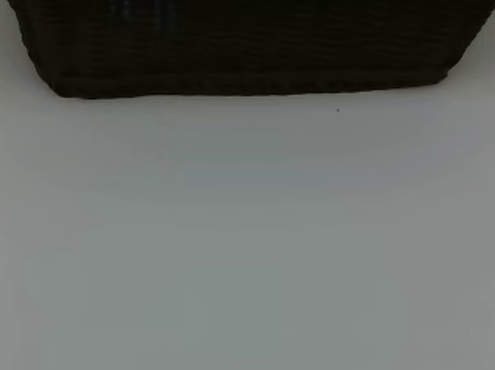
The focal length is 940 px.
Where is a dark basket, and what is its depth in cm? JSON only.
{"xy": [245, 31], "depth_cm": 50.0}
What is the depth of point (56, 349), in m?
0.438
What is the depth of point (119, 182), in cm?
50.3
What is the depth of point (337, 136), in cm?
53.4
